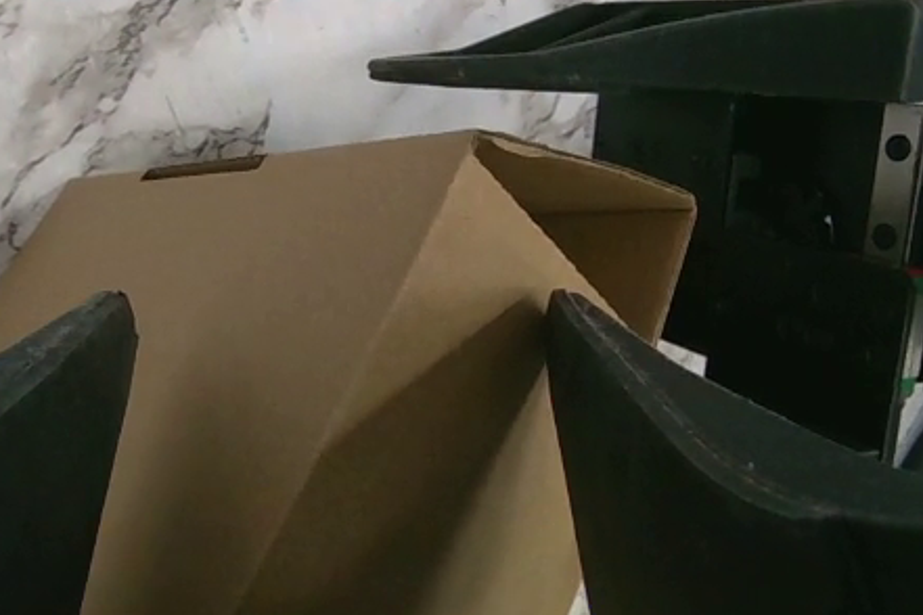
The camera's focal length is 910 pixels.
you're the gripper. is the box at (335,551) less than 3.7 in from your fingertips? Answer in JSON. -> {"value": true}
